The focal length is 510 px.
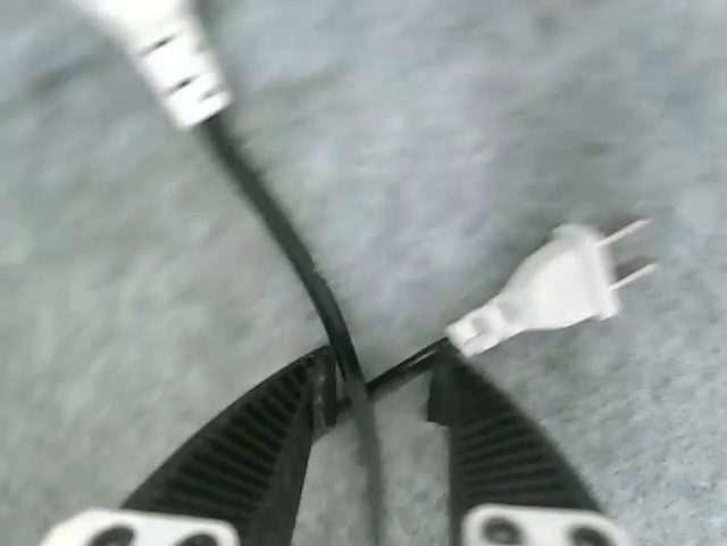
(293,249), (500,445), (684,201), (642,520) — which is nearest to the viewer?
(500,445)

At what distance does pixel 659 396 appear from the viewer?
0.542 ft

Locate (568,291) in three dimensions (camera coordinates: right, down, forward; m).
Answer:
(0.048, 0.005, 0.129)

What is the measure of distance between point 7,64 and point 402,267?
88 millimetres

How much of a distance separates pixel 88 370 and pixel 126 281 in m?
0.024

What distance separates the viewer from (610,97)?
0.121 metres

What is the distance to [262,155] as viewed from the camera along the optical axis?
10.7 centimetres

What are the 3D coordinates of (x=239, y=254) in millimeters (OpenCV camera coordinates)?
(-30, -4, 115)

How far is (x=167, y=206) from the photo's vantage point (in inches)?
4.22

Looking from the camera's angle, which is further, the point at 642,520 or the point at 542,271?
the point at 642,520

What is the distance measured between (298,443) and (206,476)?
2.2 centimetres

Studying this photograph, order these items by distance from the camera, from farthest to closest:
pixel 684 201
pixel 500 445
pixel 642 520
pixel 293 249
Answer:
pixel 642 520, pixel 684 201, pixel 293 249, pixel 500 445

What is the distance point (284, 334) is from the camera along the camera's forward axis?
0.125 metres

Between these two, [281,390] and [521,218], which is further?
[521,218]

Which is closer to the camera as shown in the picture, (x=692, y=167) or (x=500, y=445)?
(x=500, y=445)

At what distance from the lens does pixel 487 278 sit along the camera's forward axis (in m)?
0.132

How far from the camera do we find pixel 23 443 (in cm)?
12.0

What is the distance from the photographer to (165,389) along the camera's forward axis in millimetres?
124

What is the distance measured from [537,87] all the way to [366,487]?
0.383 ft

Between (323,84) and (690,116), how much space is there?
92mm

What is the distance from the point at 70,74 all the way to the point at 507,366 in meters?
0.123

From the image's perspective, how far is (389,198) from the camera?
4.64 inches

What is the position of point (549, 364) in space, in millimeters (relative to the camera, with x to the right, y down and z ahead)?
(50, 26, 149)
